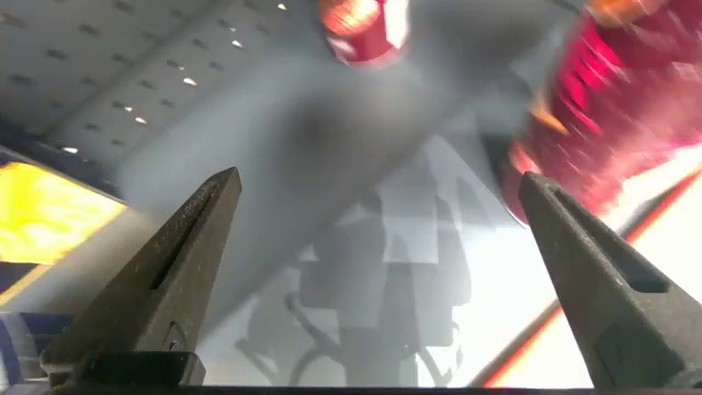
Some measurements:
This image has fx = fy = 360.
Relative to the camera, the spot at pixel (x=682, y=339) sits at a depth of 2.6in.
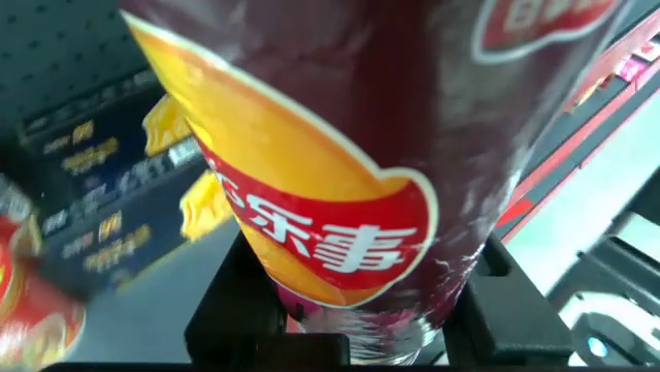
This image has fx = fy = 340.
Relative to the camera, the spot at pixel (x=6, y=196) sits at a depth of 12.5in.
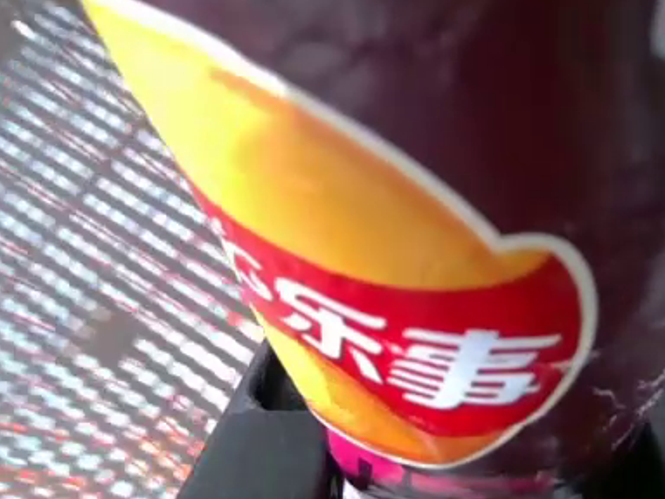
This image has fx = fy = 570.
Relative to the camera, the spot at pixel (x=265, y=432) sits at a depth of 3.1in.
